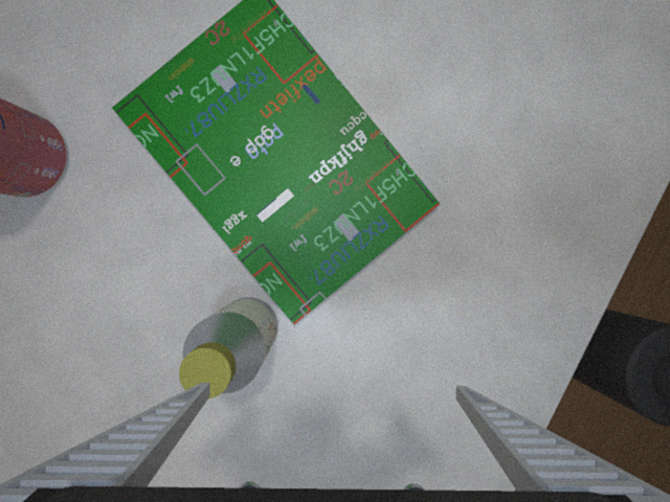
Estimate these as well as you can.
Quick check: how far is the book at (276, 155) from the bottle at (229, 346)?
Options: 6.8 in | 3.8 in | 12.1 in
6.8 in
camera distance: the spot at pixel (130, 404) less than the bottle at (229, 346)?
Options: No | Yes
No
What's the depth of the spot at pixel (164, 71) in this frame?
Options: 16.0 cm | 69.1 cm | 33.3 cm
33.3 cm
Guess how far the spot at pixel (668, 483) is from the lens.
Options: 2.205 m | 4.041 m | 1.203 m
1.203 m
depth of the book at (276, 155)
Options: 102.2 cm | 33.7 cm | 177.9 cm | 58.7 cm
33.7 cm
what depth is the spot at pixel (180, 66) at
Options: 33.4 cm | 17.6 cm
33.4 cm
